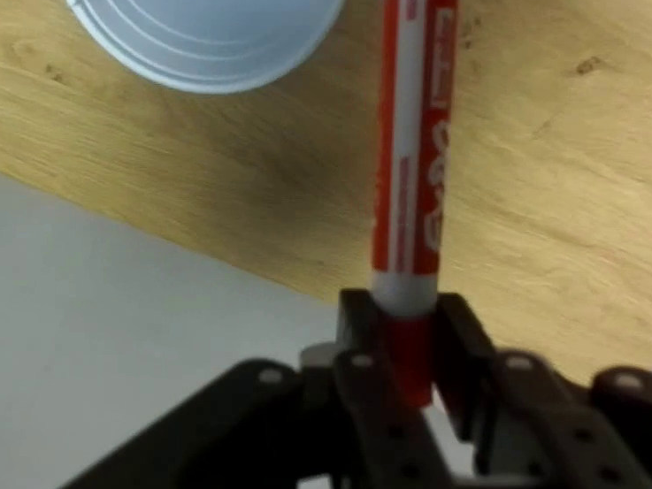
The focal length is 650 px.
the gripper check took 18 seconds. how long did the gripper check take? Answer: 18 seconds
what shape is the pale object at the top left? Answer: it looks round, with curved ridges, though part of it is cut off by the edge of the photo.
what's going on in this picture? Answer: a black gripper is holding a red and white marker over a wooden surface, with a pale round object near the top left.
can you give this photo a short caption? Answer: a black gripper holds a marker above a wooden surface.
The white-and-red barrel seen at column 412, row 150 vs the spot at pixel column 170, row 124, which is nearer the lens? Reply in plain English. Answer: The nearer one is the white-and-red barrel seen at column 412, row 150.
